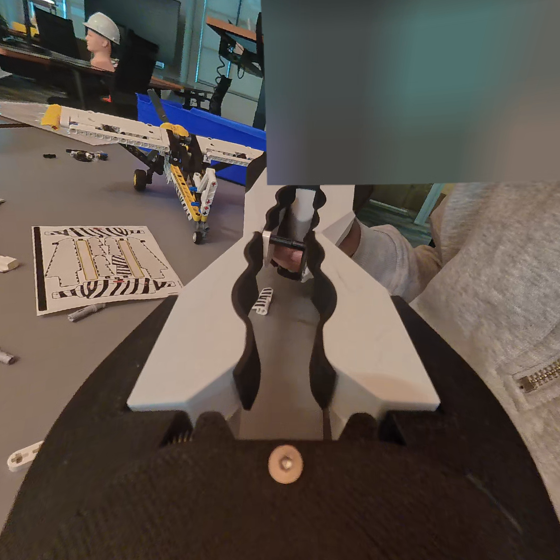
Input: What distance is there between pixel [134, 26] and pixel [198, 390]?
[A] 1429 cm
[B] 673 cm
[C] 3033 cm
Output: B
Input: What distance is there between pixel [19, 365] and pixel [135, 282]?
[A] 28 cm
[B] 17 cm
[C] 10 cm
[D] 6 cm
Output: C
Input: What distance is there between pixel [111, 345] and pixel [71, 287]?
[A] 1 cm
[B] 4 cm
[C] 2 cm
[D] 7 cm
Output: D
Input: Range to pixel [198, 390]?
[A] 11 cm
[B] 7 cm
Output: B
